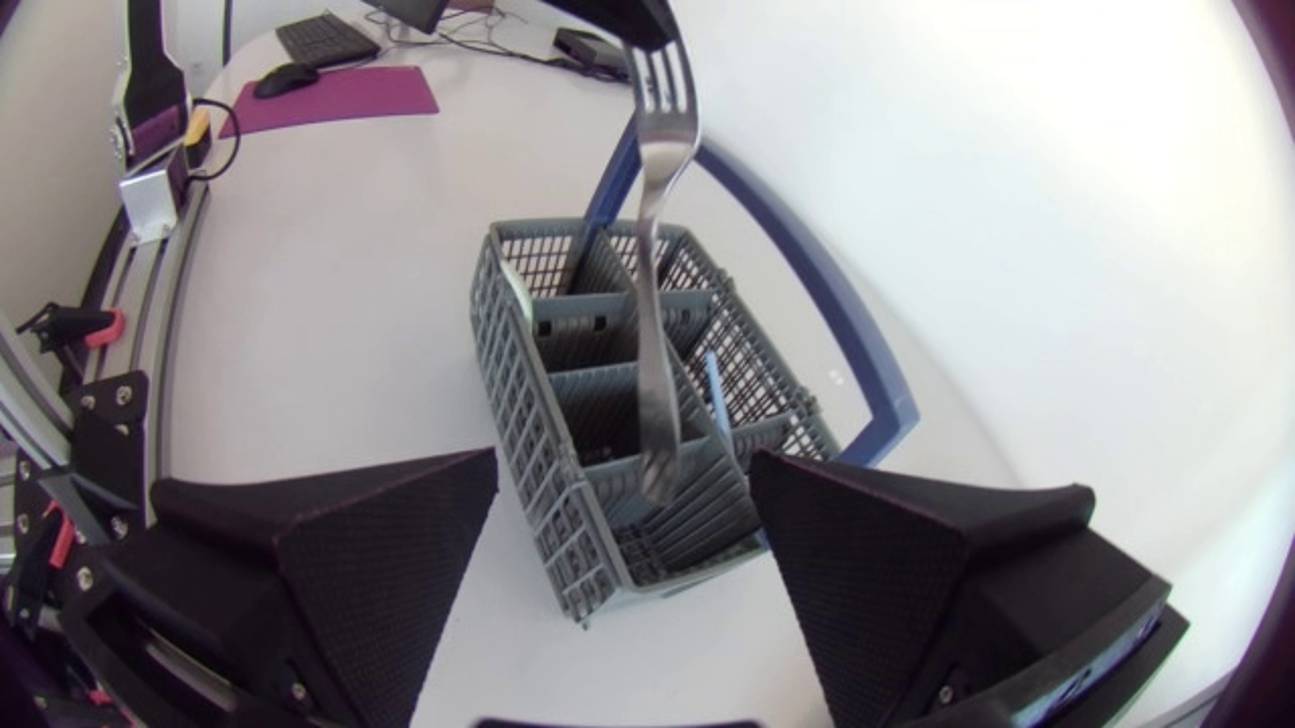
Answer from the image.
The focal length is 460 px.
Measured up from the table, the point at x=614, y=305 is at 4.1in.
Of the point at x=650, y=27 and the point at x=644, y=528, the point at x=644, y=528 is lower.
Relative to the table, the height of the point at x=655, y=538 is 1.2in.
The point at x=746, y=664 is 0.0in above the table.
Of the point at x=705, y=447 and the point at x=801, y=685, the point at x=801, y=685 is lower.
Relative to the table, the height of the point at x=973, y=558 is 10.0in.
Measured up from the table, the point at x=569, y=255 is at 3.7in.
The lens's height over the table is 11.1in.
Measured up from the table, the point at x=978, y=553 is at 10.0in.
